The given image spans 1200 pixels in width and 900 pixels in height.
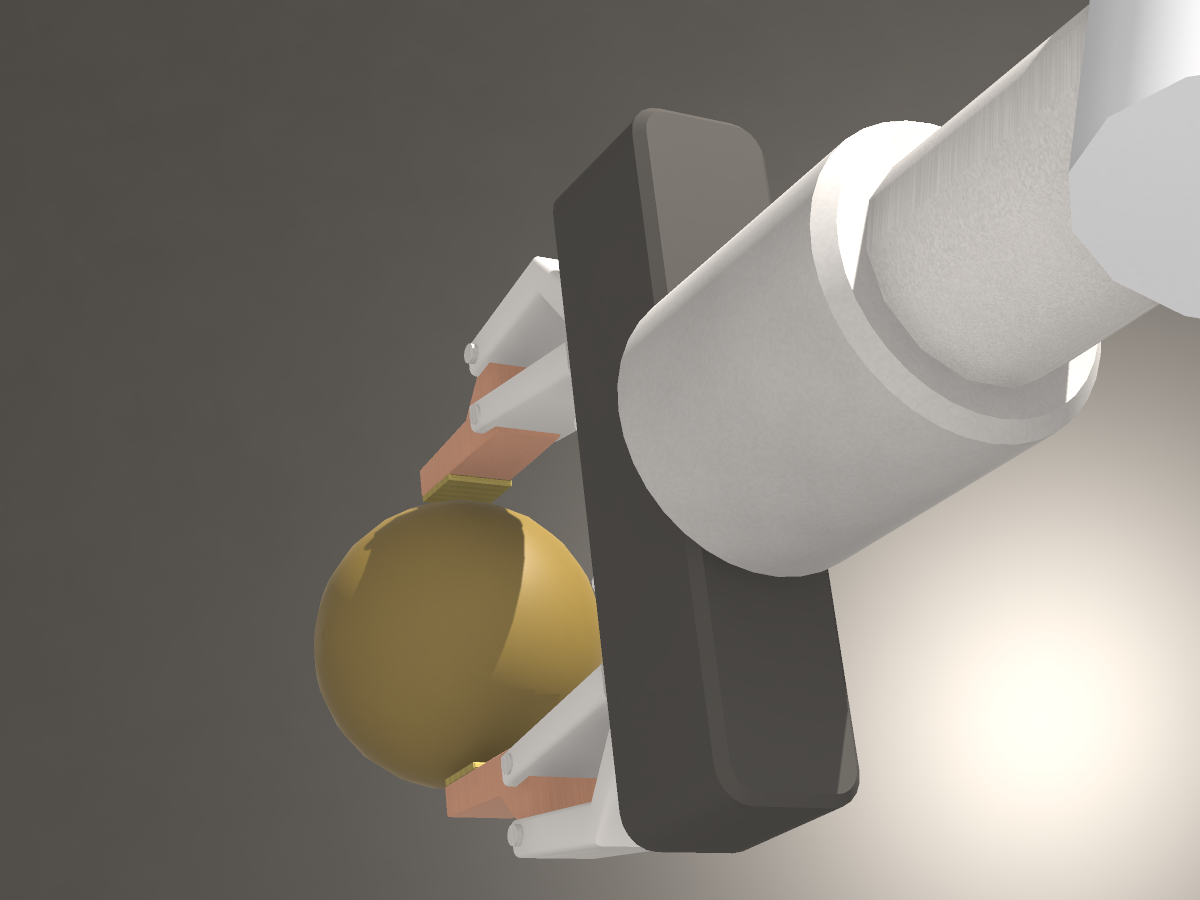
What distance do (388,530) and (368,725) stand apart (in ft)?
0.144

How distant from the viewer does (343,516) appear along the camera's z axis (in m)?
1.737

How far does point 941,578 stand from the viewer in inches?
67.04

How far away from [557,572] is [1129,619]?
1.277 metres

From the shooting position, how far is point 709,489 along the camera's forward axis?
370mm

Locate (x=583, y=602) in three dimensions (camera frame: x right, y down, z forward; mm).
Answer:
(-4, 34, 486)

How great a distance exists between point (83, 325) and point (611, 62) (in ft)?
1.754

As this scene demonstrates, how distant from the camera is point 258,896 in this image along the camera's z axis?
157.4 centimetres

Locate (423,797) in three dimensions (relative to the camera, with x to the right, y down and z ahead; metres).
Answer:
(-0.132, 0.260, 1.612)

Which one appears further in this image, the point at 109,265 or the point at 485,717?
the point at 109,265

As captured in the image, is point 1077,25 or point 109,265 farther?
point 109,265

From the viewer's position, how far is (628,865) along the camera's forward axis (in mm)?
1583

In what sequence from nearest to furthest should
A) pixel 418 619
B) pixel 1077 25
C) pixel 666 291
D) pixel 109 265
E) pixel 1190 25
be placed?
1. pixel 1190 25
2. pixel 1077 25
3. pixel 666 291
4. pixel 418 619
5. pixel 109 265

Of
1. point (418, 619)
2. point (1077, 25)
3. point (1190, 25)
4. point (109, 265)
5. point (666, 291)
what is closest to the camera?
point (1190, 25)

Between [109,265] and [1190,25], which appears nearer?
[1190,25]

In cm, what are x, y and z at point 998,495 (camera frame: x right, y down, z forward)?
(32.2, 3.7, 174.1)

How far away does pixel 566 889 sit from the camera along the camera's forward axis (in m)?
1.574

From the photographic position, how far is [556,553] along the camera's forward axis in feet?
1.600

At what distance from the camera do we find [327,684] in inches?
19.03

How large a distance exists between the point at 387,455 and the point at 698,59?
0.498m

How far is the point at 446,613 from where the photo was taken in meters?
0.467

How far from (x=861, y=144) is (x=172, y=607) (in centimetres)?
141.0

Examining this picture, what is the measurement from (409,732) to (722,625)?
115 millimetres
